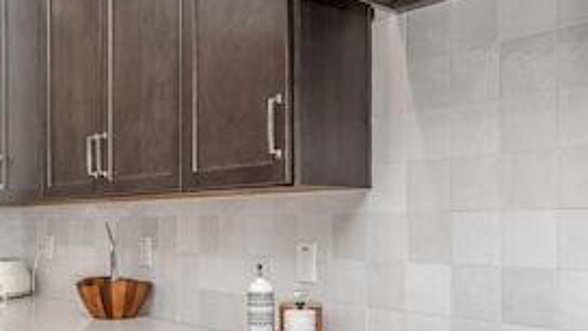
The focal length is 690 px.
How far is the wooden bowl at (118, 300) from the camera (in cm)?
261.7
